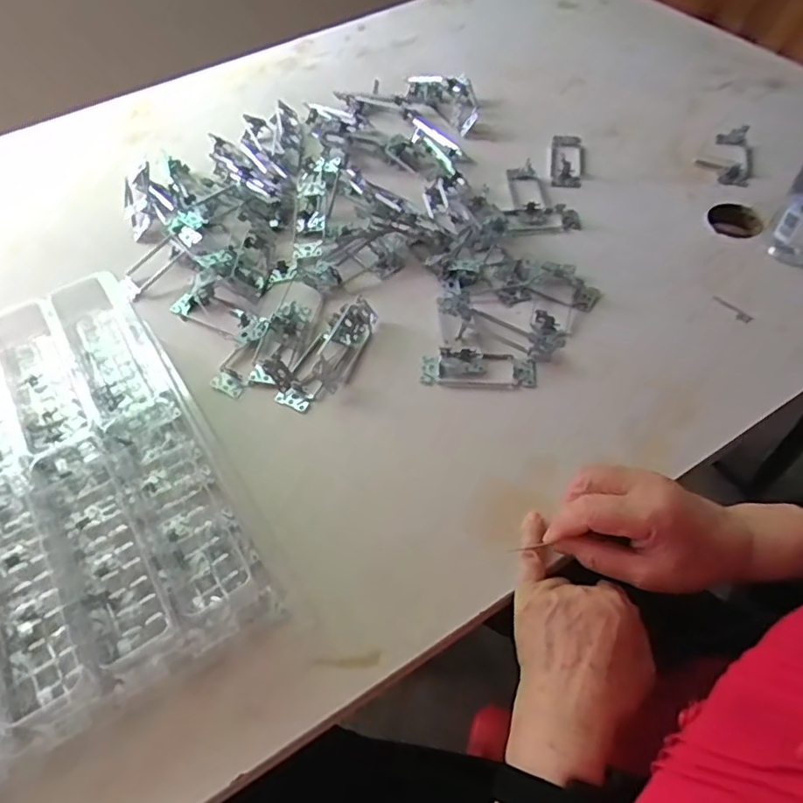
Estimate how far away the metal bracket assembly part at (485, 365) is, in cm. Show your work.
Endpoints: (421, 366), (536, 369)
True span ≈ 10.8 cm
Apparent span = √((536 − 421)² + (369 − 366)²) = 115 px
Focal length ≈ 620 px
Depth = focal length × true span / apparent span = 620 × 10.8 / 115 = 58.2 cm
